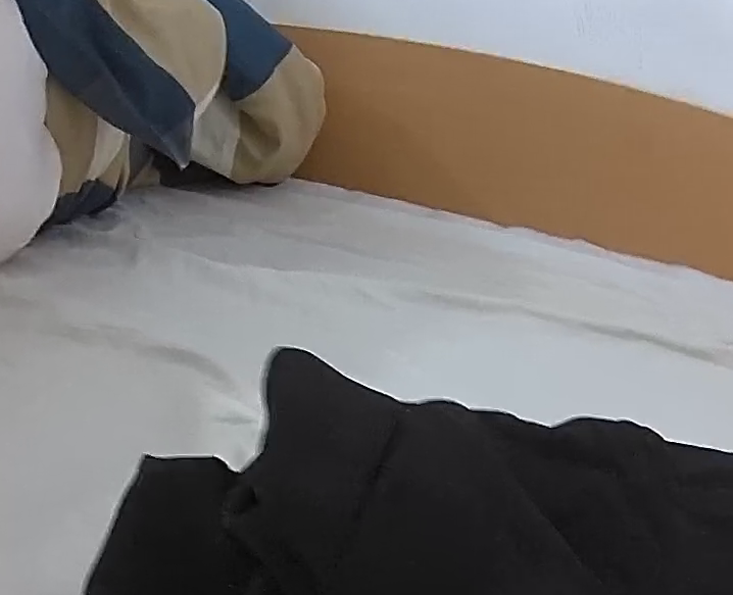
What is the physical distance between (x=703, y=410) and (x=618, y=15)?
2.188ft

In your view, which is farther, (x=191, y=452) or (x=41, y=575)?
(x=191, y=452)

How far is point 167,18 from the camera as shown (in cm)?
60.8

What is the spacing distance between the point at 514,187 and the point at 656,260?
0.701ft

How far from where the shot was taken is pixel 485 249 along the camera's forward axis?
83.7cm

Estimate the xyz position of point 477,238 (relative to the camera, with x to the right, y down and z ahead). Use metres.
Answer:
(0.128, -0.071, 0.889)

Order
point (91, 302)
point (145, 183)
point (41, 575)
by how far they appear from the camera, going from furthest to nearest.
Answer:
point (145, 183)
point (91, 302)
point (41, 575)

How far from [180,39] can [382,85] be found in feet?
1.513

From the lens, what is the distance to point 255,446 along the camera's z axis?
0.332 metres

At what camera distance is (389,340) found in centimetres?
49.7

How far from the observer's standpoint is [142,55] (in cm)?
57.7

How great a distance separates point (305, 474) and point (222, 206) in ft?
2.443

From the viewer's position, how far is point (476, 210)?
1027 mm

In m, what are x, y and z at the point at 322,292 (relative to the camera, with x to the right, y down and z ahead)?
(-0.033, -0.004, 0.577)

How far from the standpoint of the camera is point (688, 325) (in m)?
0.712

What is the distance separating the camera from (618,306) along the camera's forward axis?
71.7 centimetres

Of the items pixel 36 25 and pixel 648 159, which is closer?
pixel 36 25

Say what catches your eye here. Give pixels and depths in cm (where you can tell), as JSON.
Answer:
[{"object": "black garment", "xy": [563, 526]}, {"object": "patterned pillow", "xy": [164, 56], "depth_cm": 58.9}]
